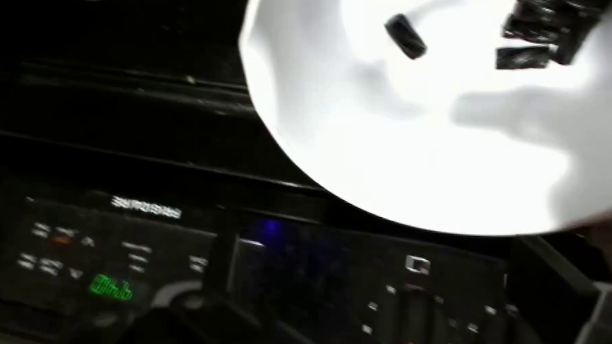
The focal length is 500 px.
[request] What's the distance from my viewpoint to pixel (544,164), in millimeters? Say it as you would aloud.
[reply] Three hundred eighty-eight millimetres
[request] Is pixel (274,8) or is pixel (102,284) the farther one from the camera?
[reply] Pixel (102,284)
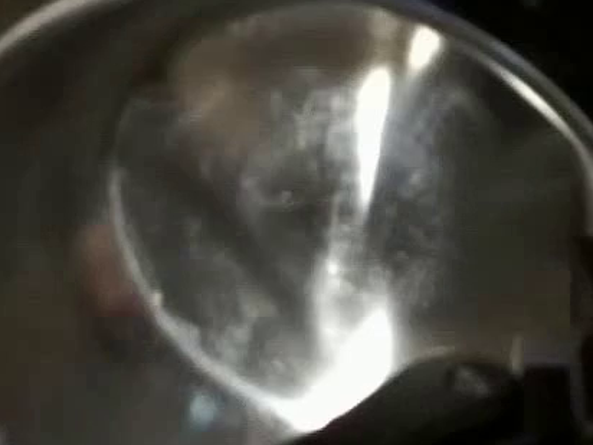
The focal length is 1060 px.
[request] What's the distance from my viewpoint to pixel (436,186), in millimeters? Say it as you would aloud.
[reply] One hundred eighty-two millimetres
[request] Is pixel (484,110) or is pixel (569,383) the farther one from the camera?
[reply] Pixel (484,110)
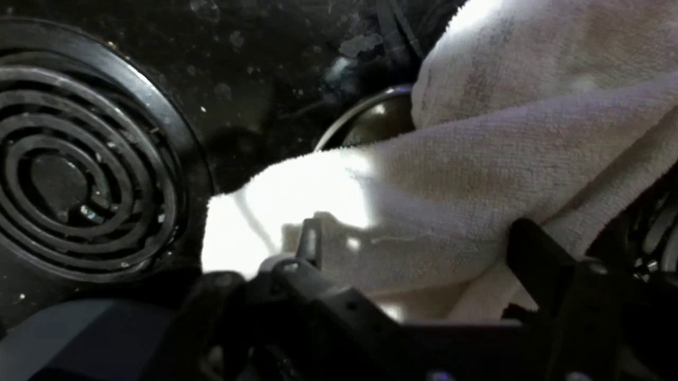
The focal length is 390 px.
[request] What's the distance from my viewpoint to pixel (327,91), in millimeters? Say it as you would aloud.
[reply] Two hundred twelve millimetres
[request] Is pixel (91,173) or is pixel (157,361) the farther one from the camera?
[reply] Pixel (91,173)
